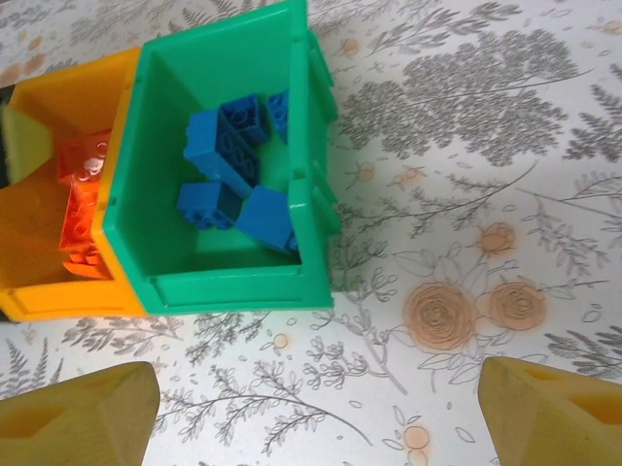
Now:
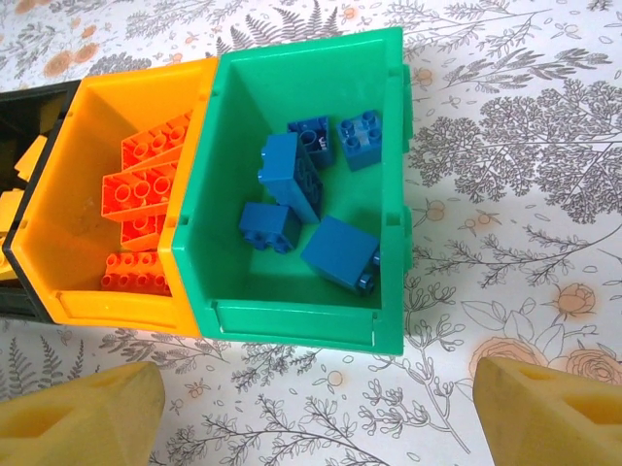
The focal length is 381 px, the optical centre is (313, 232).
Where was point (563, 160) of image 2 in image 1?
[480, 109]
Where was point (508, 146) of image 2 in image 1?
[430, 102]
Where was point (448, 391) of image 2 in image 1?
[384, 339]
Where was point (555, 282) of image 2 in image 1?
[478, 224]
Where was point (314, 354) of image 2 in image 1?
[260, 321]
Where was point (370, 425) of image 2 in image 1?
[315, 380]
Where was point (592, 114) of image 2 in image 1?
[505, 62]
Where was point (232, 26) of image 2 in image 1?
[170, 21]
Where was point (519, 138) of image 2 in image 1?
[440, 93]
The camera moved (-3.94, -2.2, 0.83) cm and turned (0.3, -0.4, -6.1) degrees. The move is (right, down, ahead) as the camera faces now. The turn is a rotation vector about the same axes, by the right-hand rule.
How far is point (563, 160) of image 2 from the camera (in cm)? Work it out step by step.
Same point in image 1: (480, 109)
Lens distortion: small
With the camera's turn undone = (480, 109) rotated by (-0.3, 0.4, 6.1) degrees = (495, 129)
Parallax in x = 495 - 563 = -68 px
Pixels from centre = 495 - 313 = 182 px
Depth = (focal length * move right - pixels from centre * move ahead) / parallax = (381 * (-3.94) - 182 * 0.83) / (-68) = (-1501.14 - 151.06) / (-68) = -1652.2 / (-68) = 24.3 cm
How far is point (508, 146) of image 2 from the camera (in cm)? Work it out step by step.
Same point in image 1: (430, 102)
Lens distortion: small
With the camera's turn undone = (430, 102) rotated by (-0.3, 0.4, 6.1) degrees = (446, 117)
Parallax in x = 446 - 508 = -62 px
Pixels from centre = 446 - 313 = 133 px
Depth = (focal length * move right - pixels from centre * move ahead) / parallax = (381 * (-3.94) - 133 * 0.83) / (-62) = (-1501.14 - 110.39) / (-62) = -1611.53 / (-62) = 26.0 cm
